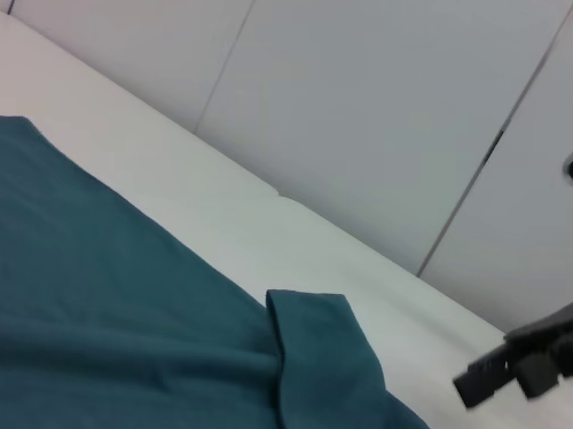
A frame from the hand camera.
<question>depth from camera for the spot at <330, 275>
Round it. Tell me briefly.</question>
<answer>Roughly 69 centimetres.</answer>
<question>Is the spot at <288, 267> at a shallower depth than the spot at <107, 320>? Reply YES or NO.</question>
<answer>NO</answer>
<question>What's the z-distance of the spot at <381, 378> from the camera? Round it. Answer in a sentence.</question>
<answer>The depth is 46 centimetres.</answer>
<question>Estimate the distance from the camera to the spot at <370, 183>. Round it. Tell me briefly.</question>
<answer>Estimated at 90 centimetres.</answer>
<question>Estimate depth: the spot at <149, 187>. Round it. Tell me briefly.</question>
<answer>68 centimetres.</answer>
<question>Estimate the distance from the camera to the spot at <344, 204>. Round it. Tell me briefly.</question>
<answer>Roughly 91 centimetres from the viewpoint.</answer>
